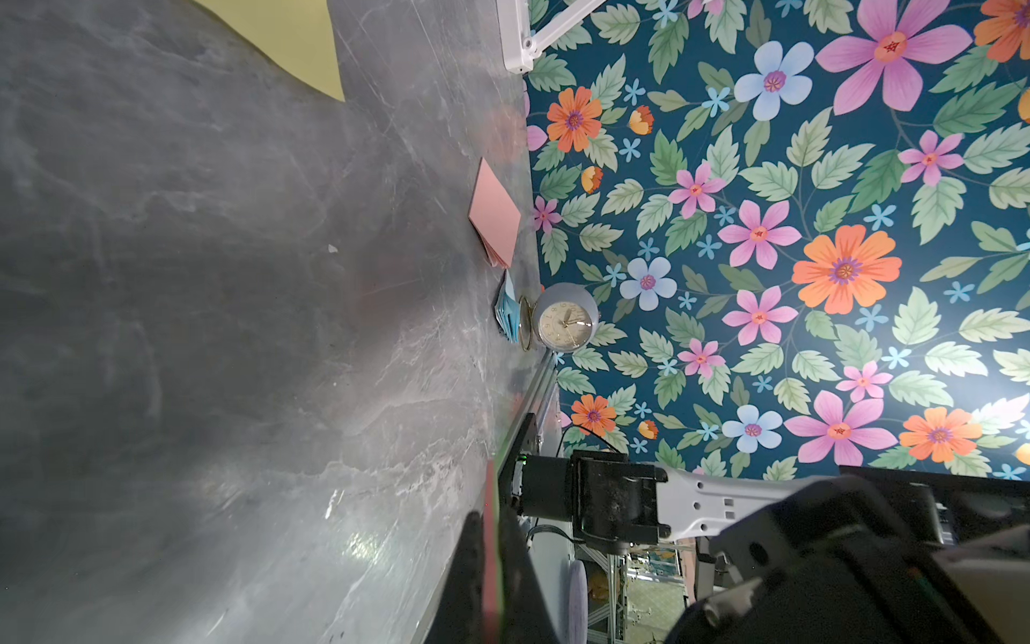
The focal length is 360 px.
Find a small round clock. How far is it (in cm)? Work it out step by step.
Pixel: (566, 318)
Edge pixels: (550, 286), (580, 346)
Apparent size = √((580 − 550)² + (346 − 286)²) = 67 px
Actual size ≈ 8.7 cm
Depth = focal length × actual size / apparent size = 360 × 8.7 / 67 = 46.7 cm
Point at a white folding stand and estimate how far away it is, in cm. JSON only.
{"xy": [523, 48], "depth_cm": 43.4}
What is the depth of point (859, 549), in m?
0.084
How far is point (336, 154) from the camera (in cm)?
17.6
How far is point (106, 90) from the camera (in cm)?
9.7
